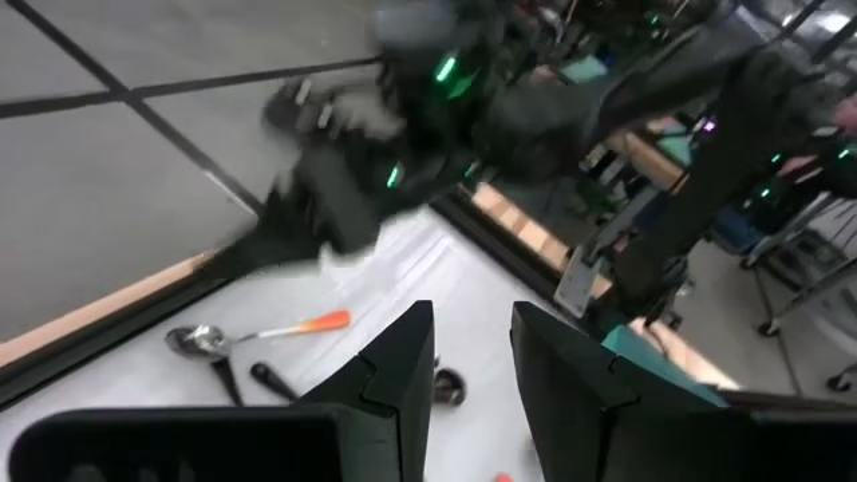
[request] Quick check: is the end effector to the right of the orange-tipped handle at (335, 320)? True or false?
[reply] true
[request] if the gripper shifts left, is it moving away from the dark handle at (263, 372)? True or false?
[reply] false
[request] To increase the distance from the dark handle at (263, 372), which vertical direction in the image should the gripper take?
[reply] up
